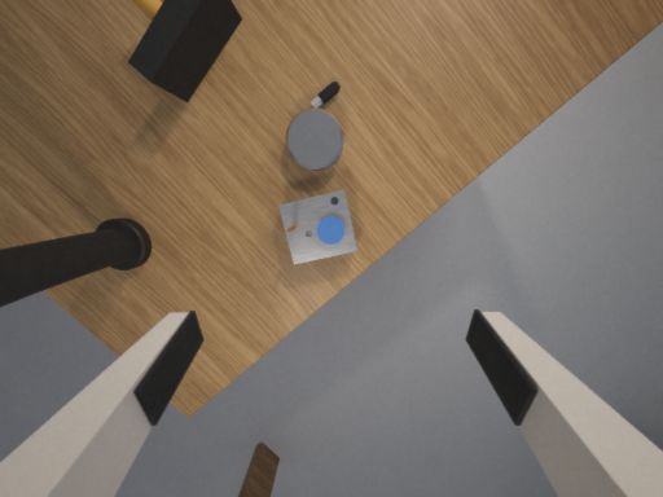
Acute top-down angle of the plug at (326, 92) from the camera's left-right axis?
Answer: roughly 37 degrees
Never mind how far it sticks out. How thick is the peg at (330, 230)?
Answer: roughly 41 mm
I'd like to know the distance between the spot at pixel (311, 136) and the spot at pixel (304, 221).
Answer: roughly 124 mm
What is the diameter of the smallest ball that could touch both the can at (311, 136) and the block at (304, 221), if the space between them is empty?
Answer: roughly 37 mm
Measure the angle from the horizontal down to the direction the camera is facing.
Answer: roughly 77 degrees
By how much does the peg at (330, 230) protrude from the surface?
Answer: roughly 9 mm
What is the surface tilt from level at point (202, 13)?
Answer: roughly 89 degrees
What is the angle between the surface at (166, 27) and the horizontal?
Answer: roughly 0 degrees
